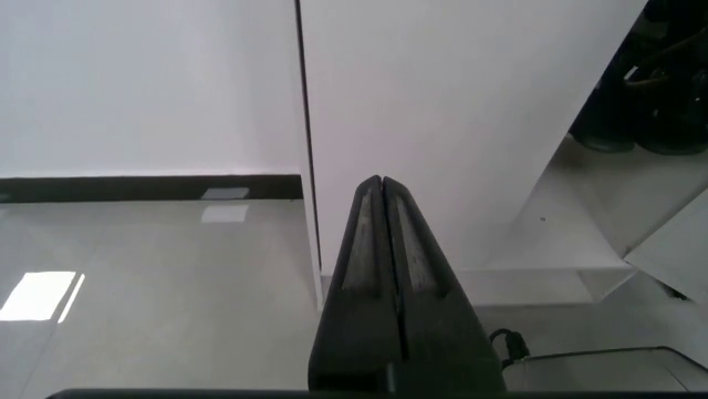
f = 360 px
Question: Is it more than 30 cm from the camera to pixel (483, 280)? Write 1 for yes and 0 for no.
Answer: 1

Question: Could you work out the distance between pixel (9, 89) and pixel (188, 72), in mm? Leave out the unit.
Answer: 240

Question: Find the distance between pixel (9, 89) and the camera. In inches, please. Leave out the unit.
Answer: 18.0

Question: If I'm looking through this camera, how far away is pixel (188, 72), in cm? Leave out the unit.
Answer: 43.6

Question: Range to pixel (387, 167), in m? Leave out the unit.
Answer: 0.328

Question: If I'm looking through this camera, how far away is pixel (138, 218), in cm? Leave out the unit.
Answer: 55.9

